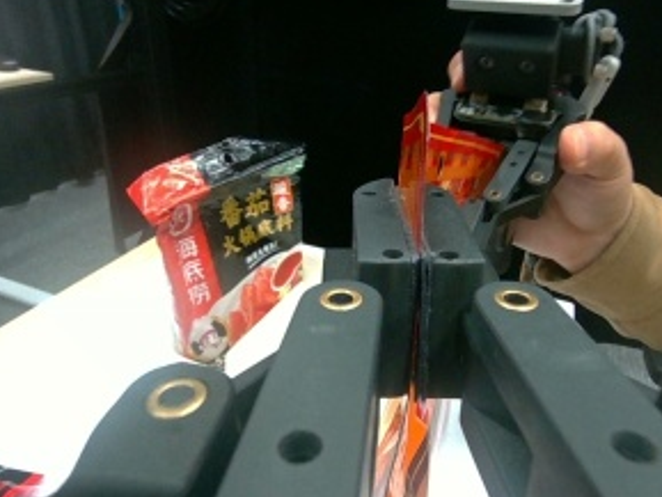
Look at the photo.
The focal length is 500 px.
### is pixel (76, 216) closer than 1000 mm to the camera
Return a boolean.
false

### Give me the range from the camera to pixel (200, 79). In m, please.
1.396 m

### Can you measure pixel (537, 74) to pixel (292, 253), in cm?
29.9 cm

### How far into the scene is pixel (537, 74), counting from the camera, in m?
0.223 m

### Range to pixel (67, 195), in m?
2.496 m

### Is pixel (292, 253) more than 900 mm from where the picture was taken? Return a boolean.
false

